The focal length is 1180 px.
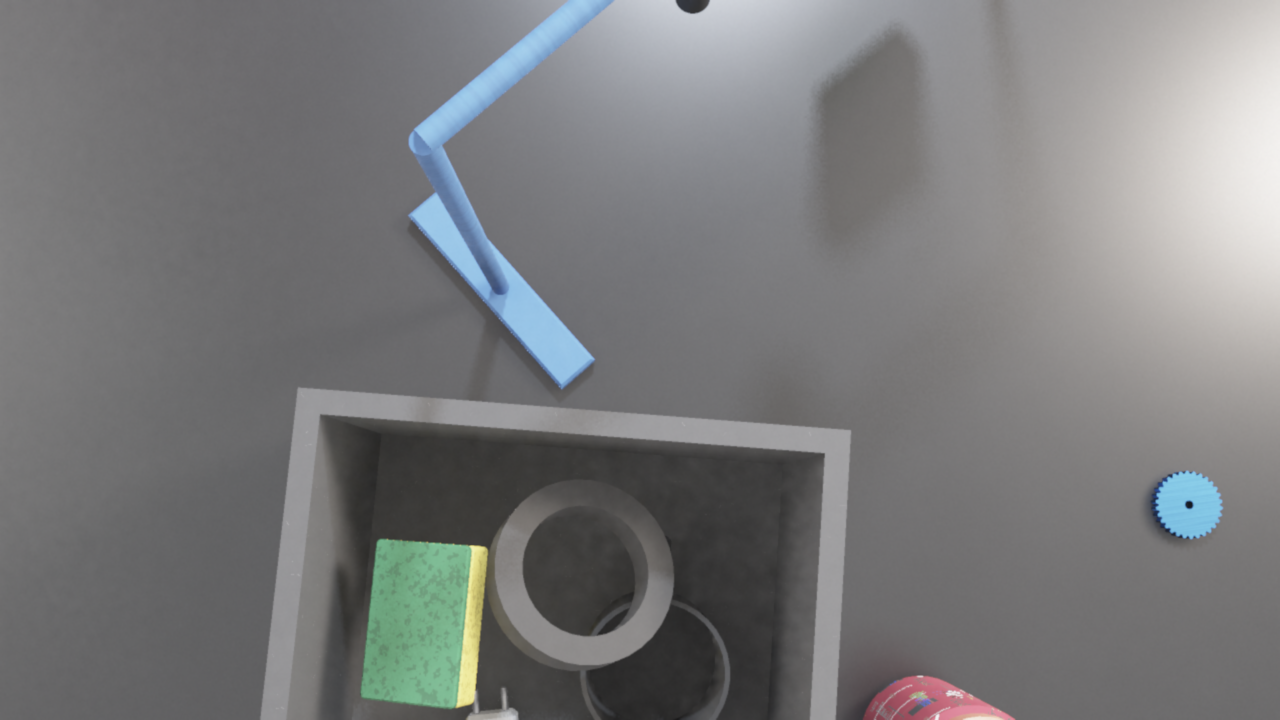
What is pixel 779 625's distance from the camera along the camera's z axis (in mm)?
761

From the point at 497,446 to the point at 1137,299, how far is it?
1.497 ft

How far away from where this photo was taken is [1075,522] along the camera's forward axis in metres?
0.81

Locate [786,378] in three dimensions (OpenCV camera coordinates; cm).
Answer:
(10.1, 1.3, 81.6)

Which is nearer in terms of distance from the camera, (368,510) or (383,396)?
(383,396)

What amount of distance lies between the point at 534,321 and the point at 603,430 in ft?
0.61

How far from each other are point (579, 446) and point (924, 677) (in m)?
0.27

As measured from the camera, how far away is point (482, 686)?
784 millimetres

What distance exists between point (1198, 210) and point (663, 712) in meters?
0.51

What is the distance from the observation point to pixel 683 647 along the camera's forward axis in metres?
0.79

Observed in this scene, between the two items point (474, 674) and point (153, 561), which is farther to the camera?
point (153, 561)

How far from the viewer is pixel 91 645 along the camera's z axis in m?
0.79

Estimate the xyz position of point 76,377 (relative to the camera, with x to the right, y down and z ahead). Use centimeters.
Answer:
(-38.4, 1.2, 80.8)

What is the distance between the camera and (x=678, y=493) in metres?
0.80

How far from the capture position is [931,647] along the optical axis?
79.5 cm

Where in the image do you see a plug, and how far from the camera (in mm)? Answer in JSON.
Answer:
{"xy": [493, 714], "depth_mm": 764}

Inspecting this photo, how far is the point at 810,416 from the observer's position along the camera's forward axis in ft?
2.67
